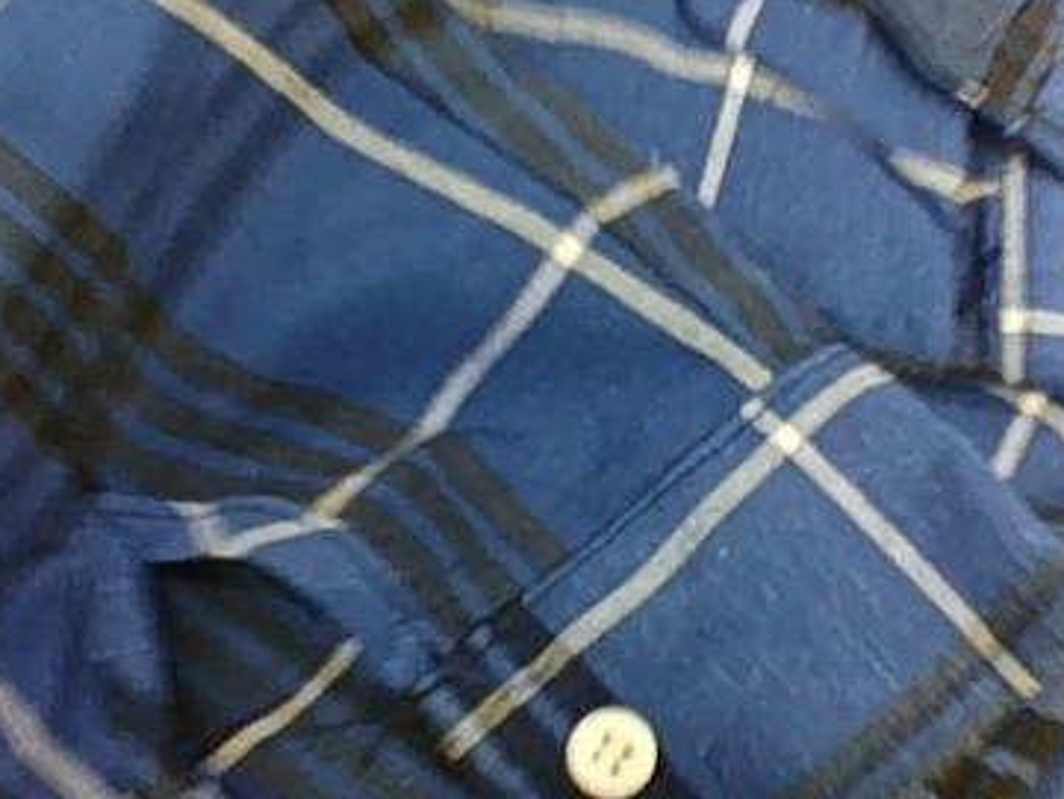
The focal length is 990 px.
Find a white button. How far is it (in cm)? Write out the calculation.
Pixel: (611, 756)
Opposite edges: (566, 743), (655, 766)
Size in the image = √((655 - 566)² + (766 - 743)²) = 92 px
Physical size ≈ 1.2 cm
Depth = focal length · physical size / size in the image = 990 · 1.2 / 92 = 12.9 cm
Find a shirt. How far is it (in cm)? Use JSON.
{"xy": [446, 257], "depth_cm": 13.6}
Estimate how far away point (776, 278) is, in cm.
14.0
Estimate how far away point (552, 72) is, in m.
0.147
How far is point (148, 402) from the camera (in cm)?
13.1
